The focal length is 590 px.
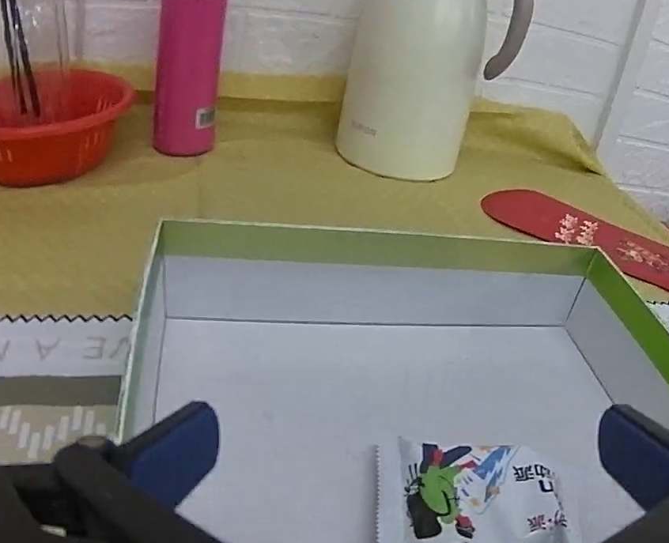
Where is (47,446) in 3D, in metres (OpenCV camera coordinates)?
(-0.142, 0.084, 0.255)

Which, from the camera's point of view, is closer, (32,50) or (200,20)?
(32,50)

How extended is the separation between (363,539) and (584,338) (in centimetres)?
21.3

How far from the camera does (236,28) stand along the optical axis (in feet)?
1.893

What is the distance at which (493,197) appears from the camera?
575mm

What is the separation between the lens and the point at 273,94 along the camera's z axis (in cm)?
61.6

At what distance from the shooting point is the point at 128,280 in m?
0.373

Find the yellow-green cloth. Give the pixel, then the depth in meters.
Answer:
(2, 231), 0.395 meters

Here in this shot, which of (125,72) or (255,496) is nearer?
(255,496)

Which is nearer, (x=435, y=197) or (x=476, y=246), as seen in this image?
(x=476, y=246)

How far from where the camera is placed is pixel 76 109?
0.537 m

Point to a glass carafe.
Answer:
(22, 9)

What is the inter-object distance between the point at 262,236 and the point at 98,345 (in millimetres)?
114

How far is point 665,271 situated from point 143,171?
0.491 metres

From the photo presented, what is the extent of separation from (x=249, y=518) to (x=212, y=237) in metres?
0.151

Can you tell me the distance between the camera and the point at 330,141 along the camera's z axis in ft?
2.044

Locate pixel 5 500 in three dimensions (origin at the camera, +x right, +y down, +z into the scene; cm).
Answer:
(-5.0, 3.3, 7.3)

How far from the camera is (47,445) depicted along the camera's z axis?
0.836 feet

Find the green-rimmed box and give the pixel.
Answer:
(635, 302)

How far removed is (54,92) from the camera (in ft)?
1.535
